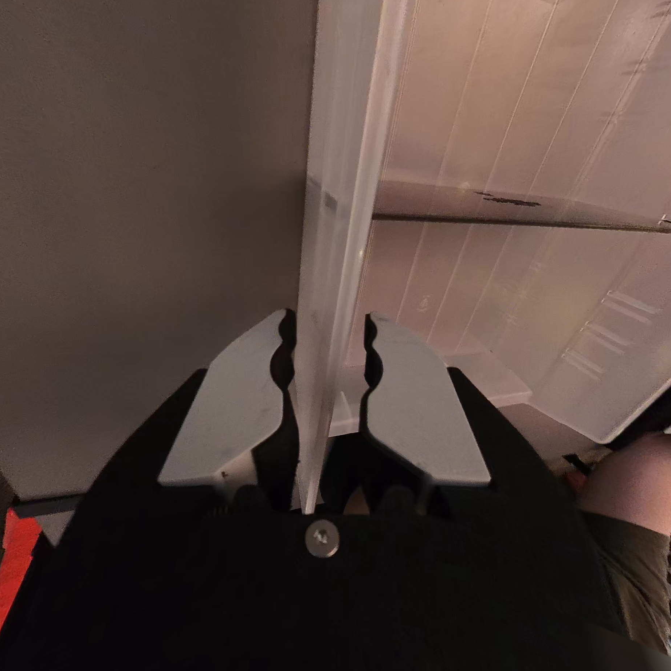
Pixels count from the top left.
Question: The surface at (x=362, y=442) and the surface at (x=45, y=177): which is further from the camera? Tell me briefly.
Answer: the surface at (x=362, y=442)

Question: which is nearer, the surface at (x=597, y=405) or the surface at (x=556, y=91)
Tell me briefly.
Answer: The surface at (x=556, y=91) is closer to the camera.

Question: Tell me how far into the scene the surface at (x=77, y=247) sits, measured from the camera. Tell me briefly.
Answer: It's 137 millimetres away.

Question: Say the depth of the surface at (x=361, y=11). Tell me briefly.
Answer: The surface at (x=361, y=11) sits about 69 millimetres away.

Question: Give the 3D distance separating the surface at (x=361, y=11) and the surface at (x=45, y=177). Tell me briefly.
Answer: The distance is about 137 millimetres.

